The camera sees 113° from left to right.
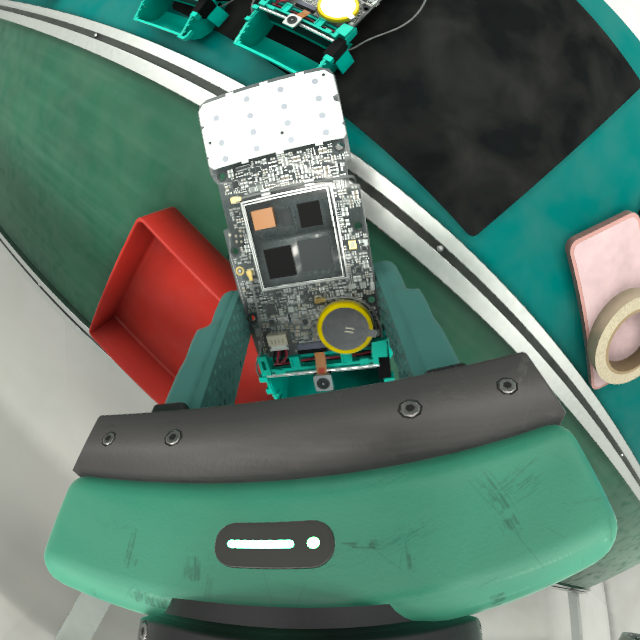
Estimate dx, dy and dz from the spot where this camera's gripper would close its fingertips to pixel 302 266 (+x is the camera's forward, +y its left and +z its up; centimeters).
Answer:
(-1.8, 0.2, 1.0)

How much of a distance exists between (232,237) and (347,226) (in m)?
0.05

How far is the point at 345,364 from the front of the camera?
15.0cm

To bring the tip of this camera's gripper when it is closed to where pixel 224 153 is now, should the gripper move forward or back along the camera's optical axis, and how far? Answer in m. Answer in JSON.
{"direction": "back", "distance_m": 0.034}

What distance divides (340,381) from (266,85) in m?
0.15

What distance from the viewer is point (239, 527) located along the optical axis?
4.3cm

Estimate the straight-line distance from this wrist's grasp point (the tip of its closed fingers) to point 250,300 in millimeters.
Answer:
28

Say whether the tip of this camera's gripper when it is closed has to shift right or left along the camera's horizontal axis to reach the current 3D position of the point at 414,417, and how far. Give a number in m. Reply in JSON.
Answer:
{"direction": "right", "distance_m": 0.022}

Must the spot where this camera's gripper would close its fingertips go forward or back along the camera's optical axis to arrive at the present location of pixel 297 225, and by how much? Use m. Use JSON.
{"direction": "back", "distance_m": 0.024}

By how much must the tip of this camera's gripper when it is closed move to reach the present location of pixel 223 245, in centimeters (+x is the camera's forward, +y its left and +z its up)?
(10.2, 7.4, 4.9)

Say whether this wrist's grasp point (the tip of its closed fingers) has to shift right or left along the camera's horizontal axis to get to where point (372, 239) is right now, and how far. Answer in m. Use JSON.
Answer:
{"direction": "right", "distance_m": 0.043}

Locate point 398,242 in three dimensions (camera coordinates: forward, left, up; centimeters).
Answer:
(21.4, -5.4, 5.3)

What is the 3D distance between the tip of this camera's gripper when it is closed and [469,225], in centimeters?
12.7

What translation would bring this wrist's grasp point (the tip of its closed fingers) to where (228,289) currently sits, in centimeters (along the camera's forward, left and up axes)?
(8.6, 6.4, 1.1)

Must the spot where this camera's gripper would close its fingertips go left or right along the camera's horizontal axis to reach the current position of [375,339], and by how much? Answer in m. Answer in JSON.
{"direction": "right", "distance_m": 0.030}

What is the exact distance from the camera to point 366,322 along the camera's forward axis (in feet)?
0.45

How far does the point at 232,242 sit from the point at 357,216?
54 mm

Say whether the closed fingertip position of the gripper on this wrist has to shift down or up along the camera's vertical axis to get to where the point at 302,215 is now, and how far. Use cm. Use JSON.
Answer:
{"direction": "up", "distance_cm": 3.0}

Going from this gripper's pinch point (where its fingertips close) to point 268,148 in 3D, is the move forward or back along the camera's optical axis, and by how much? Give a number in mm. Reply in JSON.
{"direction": "back", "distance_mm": 36}

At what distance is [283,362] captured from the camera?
0.495ft
